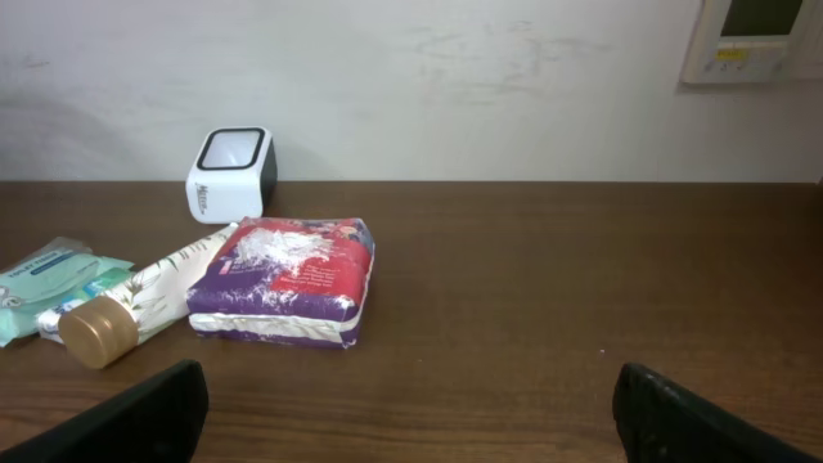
[INFO] the teal tissue packet @ [61, 268] left or right of hand: left
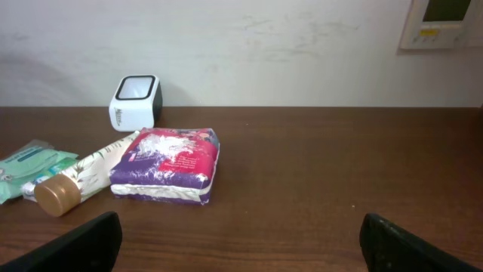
[INFO] the teal tissue packet @ [20, 167] left or right of hand: left
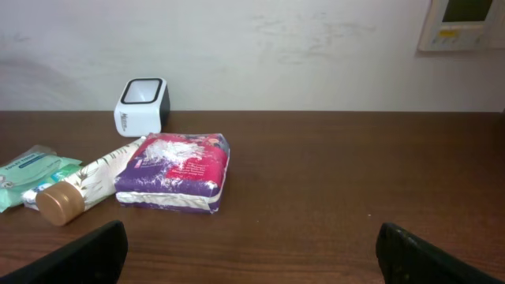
[INFO] the teal tissue packet @ [25, 172] left or right of hand: left
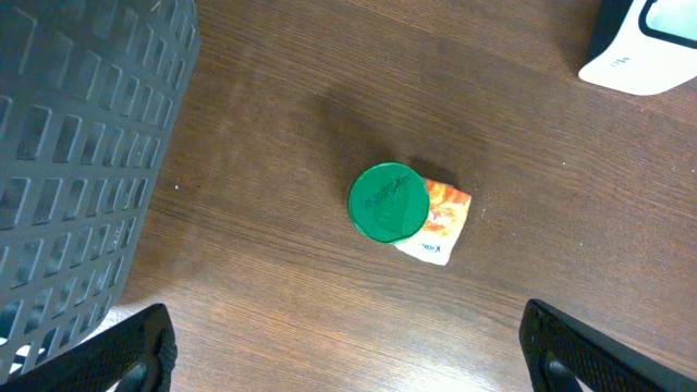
[INFO] the white scanner left or right of hand: right
